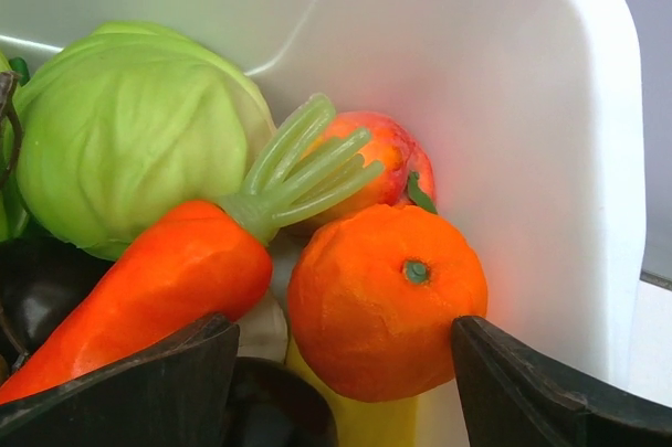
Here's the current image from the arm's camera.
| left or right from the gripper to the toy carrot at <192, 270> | Left |
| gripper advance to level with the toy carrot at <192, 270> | 0.8 centimeters |
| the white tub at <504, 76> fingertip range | 10.6 centimeters |
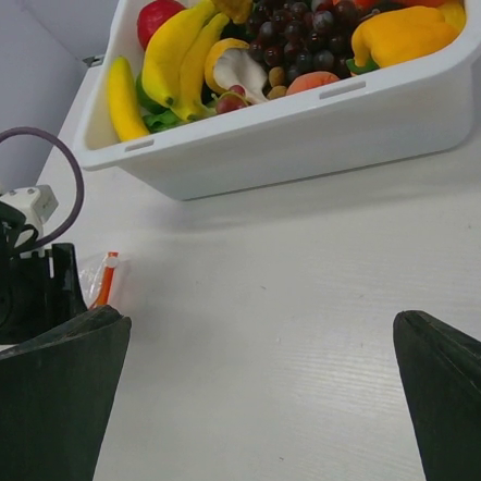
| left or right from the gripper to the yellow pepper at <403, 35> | Right |
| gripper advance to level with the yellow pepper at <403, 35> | 29.1 centimeters |
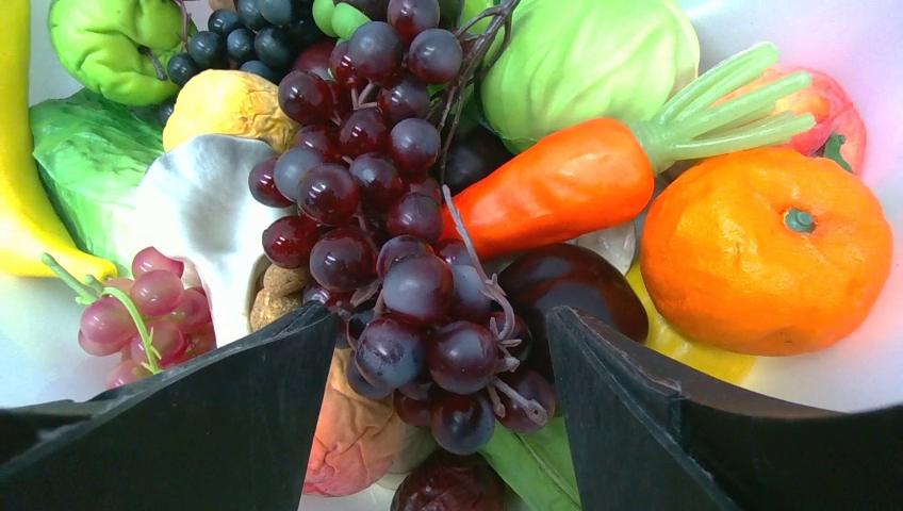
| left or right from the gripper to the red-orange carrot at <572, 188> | Right |
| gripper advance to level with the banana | 6.9 centimeters |
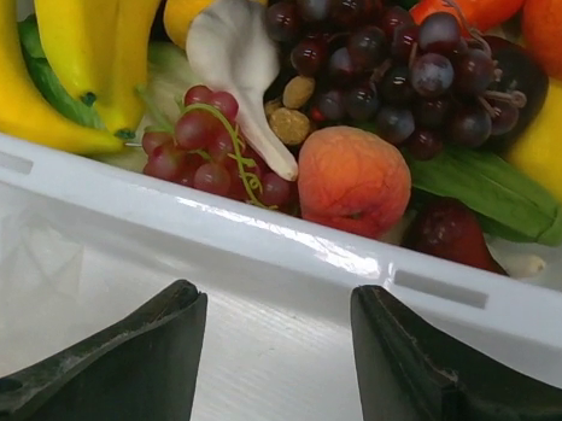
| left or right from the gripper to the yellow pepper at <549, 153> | Right |
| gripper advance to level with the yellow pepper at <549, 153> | 15.3 centimeters |
